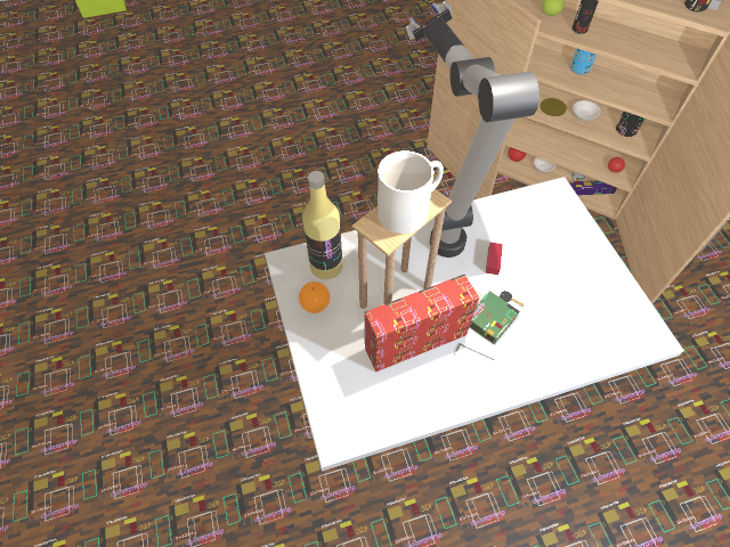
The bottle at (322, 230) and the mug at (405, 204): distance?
The distance is about 0.26m.
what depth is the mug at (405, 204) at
Around 0.88m.
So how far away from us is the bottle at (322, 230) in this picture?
Estimated at 1.10m.
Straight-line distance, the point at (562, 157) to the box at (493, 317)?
Close to 1.33m.
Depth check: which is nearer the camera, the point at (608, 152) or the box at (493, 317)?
That's the box at (493, 317).
